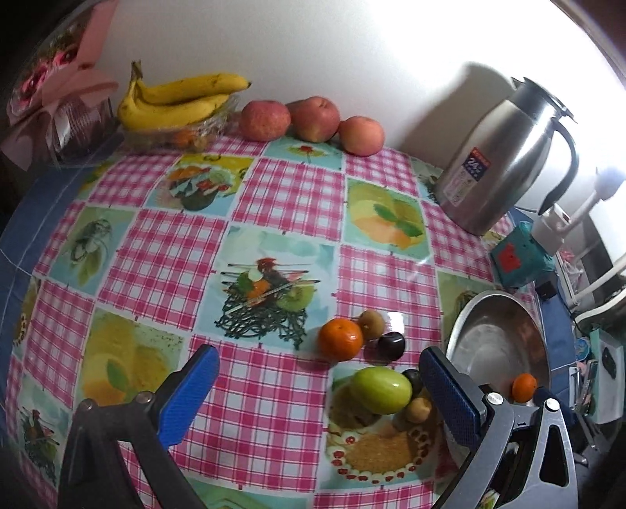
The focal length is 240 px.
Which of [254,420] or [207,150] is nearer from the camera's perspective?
[254,420]

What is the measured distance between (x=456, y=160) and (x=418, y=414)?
348 mm

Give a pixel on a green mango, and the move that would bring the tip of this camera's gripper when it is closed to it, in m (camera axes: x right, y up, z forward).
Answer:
(381, 389), offset (0.050, -0.053, 0.035)

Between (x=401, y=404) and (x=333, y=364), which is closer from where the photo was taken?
(x=401, y=404)

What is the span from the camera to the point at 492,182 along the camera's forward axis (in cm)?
25.3

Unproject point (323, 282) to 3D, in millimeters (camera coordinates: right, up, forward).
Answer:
(6, -7, 237)

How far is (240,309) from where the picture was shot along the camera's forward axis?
20.8cm

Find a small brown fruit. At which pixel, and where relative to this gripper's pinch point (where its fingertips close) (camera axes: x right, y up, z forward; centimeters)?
(372, 323), offset (4.8, -0.7, 7.2)

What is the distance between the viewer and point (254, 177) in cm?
28.4

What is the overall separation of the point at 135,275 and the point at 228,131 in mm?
286

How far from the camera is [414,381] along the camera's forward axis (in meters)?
0.188

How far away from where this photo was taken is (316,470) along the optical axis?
0.153m

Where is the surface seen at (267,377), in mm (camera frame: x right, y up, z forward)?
(-42, -85, 186)

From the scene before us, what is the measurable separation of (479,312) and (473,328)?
0.067 ft

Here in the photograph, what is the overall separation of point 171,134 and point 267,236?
229 mm

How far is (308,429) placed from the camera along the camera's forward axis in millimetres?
171

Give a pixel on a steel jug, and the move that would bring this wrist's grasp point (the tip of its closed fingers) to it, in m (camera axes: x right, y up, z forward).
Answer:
(504, 156), offset (0.253, 0.196, 0.089)

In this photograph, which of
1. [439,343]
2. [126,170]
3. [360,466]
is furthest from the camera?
[126,170]

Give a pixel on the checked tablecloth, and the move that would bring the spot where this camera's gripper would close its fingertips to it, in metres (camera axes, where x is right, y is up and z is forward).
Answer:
(273, 204), offset (-0.051, 0.118, 0.138)

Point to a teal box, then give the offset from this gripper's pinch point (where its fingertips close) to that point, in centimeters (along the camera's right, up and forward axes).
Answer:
[516,258], offset (29.5, 6.1, 13.5)

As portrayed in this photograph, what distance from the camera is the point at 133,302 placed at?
18.5 centimetres

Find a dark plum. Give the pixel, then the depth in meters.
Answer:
[391,345], 0.200 meters

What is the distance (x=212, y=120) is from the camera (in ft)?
0.845
